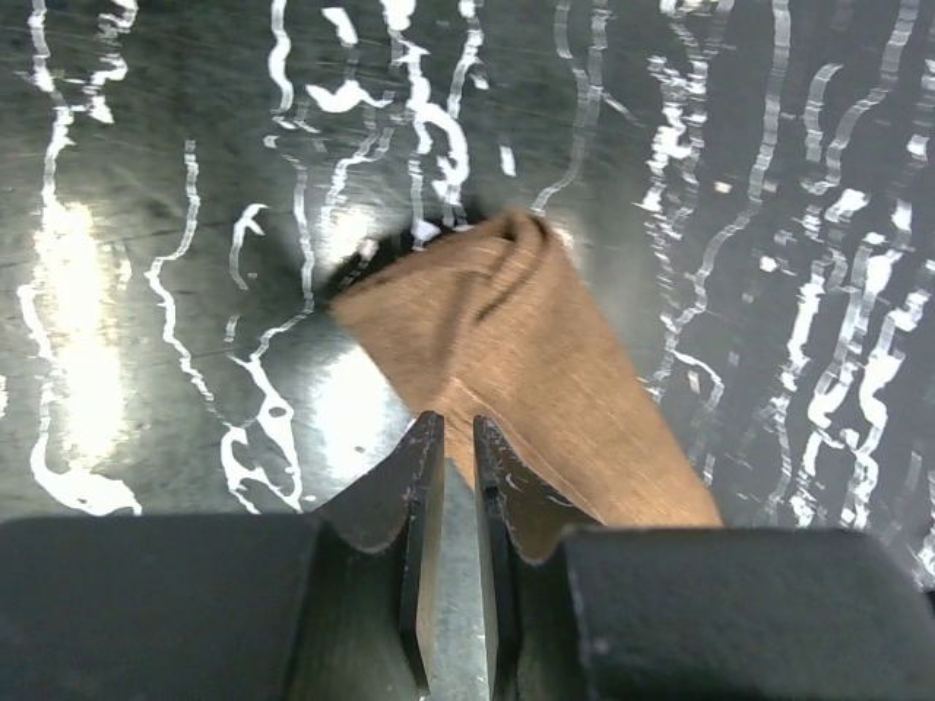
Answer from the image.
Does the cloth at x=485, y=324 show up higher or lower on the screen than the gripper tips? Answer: Higher.
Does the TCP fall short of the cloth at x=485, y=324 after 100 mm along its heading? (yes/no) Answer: No.
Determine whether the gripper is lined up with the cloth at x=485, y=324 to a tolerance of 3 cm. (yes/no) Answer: Yes.
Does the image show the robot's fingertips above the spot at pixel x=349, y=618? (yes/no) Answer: Yes.
